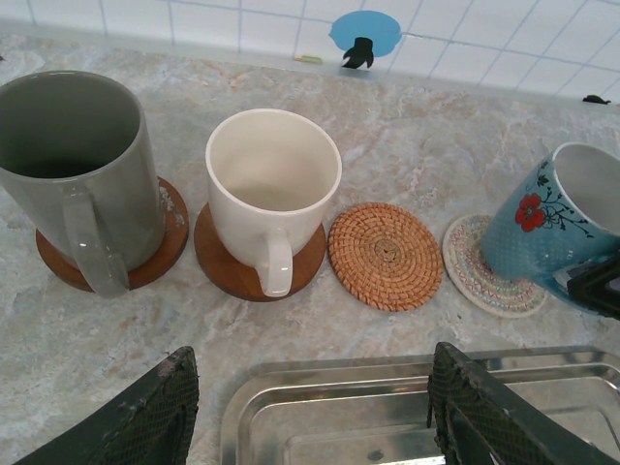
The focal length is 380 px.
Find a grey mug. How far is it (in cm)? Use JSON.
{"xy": [72, 198], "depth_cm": 18.6}
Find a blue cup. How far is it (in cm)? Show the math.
Pixel: (556, 227)
Edges: (524, 278), (611, 156)
Size in the image = √((611 - 524)² + (278 - 156)²) = 150 px
Actual size ≈ 11.1 cm
Distance from the camera = focal length × actual size / size in the image = 380 × 11.1 / 150 = 28.1 cm
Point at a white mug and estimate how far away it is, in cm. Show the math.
Pixel: (274, 165)
Edges: (231, 253), (295, 114)
Size in the image = √((295 - 231)² + (253 - 114)²) = 153 px
Actual size ≈ 10.2 cm
Distance from the camera = focal length × actual size / size in the image = 380 × 10.2 / 153 = 25.3 cm
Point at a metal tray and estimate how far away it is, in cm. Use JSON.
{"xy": [345, 416], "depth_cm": 26.8}
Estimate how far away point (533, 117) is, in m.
0.498
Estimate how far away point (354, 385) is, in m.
0.275
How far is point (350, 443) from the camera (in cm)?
26.0
